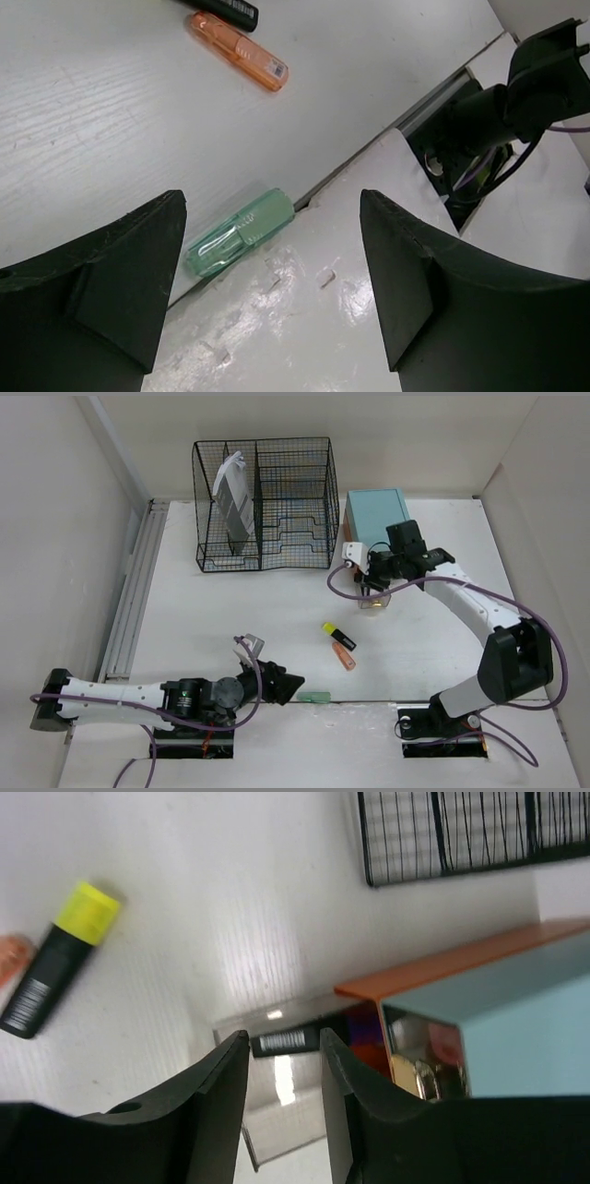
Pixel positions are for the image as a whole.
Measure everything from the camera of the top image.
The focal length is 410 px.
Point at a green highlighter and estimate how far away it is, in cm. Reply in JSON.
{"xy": [239, 230], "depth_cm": 26.2}
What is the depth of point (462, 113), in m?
0.43
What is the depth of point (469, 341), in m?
0.06
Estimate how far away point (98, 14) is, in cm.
26.1
